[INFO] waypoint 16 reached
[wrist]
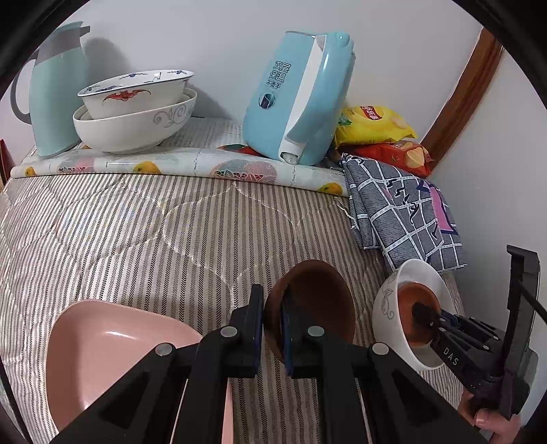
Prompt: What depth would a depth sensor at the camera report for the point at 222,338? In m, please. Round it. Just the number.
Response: 0.07

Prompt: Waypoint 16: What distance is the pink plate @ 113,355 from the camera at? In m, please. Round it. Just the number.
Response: 0.11

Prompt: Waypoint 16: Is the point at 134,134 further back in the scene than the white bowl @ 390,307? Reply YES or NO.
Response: YES

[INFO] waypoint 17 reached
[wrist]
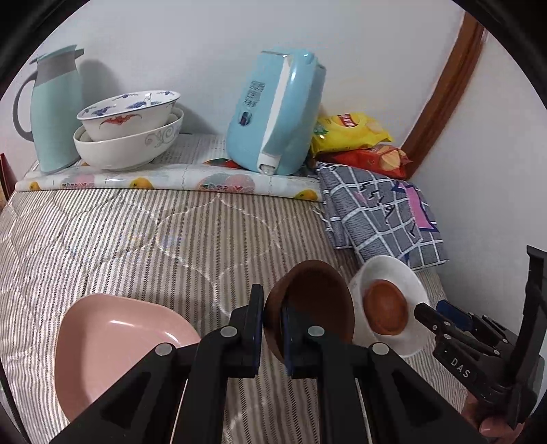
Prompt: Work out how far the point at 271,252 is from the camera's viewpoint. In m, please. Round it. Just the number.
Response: 0.26

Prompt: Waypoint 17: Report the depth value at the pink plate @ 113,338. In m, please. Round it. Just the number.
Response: 0.13

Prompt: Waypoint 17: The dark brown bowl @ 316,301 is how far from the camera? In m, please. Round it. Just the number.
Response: 0.14

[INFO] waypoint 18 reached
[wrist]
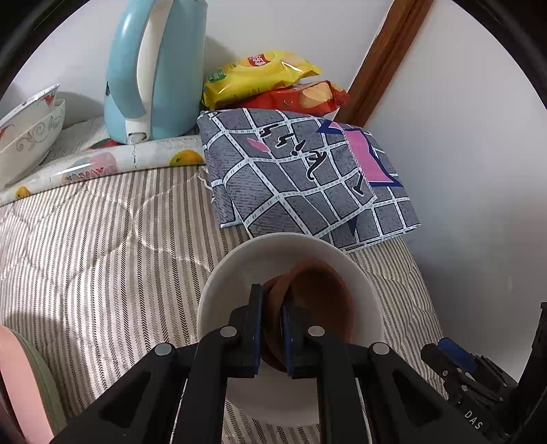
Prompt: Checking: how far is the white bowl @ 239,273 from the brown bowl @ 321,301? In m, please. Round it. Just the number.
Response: 0.06

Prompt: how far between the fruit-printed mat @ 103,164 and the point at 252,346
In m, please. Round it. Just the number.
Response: 0.24

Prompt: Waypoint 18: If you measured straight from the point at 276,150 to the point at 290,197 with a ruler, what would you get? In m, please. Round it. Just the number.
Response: 0.07

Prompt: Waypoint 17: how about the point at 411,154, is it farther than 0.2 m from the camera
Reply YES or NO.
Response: YES

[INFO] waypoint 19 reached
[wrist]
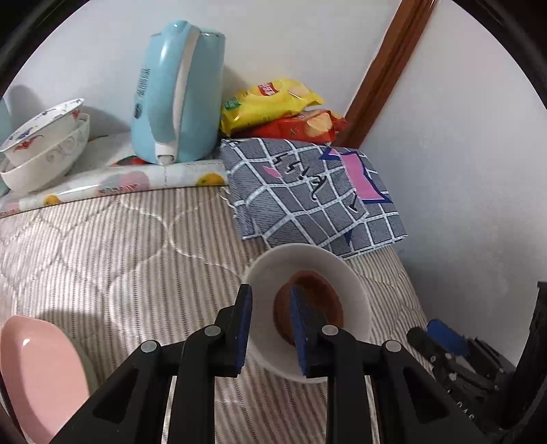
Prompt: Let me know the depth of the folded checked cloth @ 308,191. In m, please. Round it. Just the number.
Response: 0.27

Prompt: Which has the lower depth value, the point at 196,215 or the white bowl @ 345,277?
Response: white bowl @ 345,277

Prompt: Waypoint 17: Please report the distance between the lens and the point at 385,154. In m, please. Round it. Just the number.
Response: 0.33

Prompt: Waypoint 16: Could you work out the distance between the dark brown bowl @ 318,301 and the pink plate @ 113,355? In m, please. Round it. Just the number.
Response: 0.16

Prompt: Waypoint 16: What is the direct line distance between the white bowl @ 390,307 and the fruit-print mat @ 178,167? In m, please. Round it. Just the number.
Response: 0.27

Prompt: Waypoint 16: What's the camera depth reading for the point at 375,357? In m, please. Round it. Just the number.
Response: 0.06

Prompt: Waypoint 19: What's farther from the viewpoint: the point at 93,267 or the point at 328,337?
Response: point at 93,267

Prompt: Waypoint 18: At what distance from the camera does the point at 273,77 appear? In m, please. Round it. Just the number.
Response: 0.24

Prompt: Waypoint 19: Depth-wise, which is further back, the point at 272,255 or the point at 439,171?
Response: point at 439,171

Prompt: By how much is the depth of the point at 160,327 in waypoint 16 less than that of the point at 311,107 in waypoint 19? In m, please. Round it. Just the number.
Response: 0.19

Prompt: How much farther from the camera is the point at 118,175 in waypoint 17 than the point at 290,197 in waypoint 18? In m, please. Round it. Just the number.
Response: 0.07

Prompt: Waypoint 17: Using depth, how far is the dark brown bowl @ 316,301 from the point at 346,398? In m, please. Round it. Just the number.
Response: 0.09

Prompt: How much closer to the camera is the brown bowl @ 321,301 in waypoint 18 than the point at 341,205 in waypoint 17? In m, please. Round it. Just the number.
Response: 0.14

